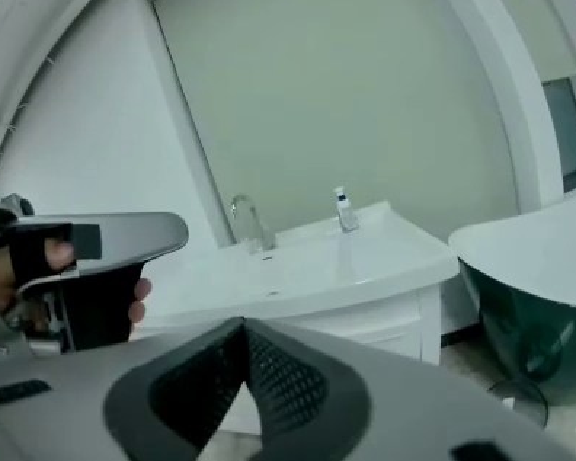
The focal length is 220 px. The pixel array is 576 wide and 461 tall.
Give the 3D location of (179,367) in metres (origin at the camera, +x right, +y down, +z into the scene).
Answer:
(-0.035, 0.047, 0.063)

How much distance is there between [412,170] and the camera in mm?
912

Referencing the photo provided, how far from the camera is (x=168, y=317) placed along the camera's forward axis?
50.2 cm

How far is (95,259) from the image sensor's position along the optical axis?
0.081m

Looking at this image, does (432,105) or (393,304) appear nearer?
(393,304)

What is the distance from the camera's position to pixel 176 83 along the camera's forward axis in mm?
919

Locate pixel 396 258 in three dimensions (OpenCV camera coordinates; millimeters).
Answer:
(234, 61, 461)

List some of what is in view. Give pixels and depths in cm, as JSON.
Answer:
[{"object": "vanity", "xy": [348, 266], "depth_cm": 50.8}]

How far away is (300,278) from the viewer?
530 millimetres

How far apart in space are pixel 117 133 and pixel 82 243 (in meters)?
1.248

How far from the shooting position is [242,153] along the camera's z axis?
0.990 metres

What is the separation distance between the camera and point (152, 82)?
798 millimetres

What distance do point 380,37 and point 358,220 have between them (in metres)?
0.842

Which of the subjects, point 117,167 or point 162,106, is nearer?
point 162,106

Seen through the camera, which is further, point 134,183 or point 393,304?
point 134,183

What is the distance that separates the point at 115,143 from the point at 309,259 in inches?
44.88

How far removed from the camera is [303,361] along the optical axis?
7.1 centimetres

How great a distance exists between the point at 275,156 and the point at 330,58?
51.8 centimetres
